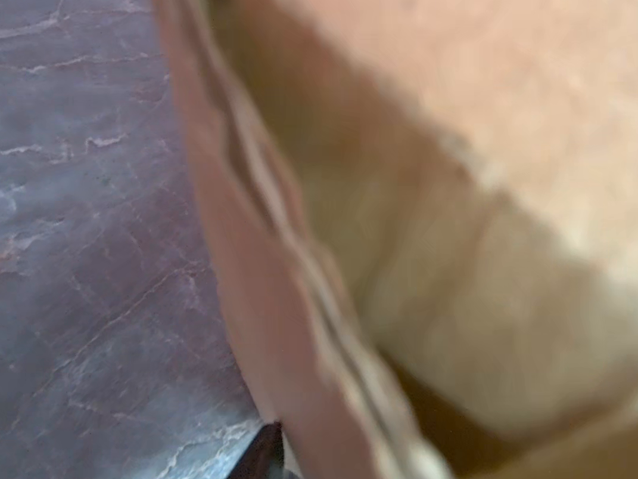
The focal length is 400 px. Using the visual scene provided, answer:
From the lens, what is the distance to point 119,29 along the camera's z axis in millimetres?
210

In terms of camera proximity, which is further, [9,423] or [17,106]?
[17,106]

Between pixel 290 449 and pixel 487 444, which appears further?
pixel 290 449

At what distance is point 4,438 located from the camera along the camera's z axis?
0.157 metres

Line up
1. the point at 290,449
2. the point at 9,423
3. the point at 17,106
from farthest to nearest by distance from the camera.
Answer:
the point at 17,106
the point at 9,423
the point at 290,449

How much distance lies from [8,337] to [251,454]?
0.126 m

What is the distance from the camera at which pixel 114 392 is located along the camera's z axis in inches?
6.55

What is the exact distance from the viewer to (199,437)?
16.7cm

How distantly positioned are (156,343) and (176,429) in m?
0.031

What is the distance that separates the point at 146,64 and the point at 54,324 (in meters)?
0.117

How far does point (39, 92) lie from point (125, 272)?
3.40 inches

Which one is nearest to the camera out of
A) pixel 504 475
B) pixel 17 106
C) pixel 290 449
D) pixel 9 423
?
pixel 504 475

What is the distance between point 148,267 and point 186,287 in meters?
0.017

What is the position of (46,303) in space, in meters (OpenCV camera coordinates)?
(-0.101, 0.022, 0.171)

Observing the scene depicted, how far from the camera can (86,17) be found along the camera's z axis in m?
0.208

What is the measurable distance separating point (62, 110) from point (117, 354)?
104 millimetres

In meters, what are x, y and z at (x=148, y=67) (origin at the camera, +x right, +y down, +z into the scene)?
(-0.082, -0.080, 0.208)

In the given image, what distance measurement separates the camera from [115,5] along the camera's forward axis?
214 mm

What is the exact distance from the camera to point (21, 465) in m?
0.156

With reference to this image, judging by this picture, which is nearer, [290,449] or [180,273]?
[290,449]

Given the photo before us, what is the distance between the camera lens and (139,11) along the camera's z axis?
215mm

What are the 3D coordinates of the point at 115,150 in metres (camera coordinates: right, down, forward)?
(-0.089, -0.038, 0.192)

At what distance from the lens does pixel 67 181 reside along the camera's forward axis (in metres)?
0.185
